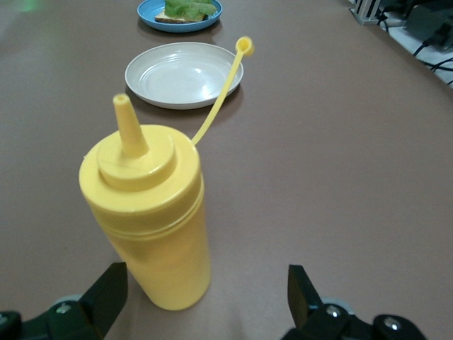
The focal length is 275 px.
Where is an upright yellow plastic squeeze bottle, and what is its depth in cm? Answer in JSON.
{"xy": [149, 226], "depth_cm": 13.1}
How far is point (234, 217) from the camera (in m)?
0.307
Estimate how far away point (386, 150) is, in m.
0.380
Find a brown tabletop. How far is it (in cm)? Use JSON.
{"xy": [333, 163], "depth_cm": 36.2}
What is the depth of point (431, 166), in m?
0.361
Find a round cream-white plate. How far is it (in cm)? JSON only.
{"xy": [183, 74], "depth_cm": 48.7}
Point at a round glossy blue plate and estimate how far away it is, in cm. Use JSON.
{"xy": [163, 27], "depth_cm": 58.8}
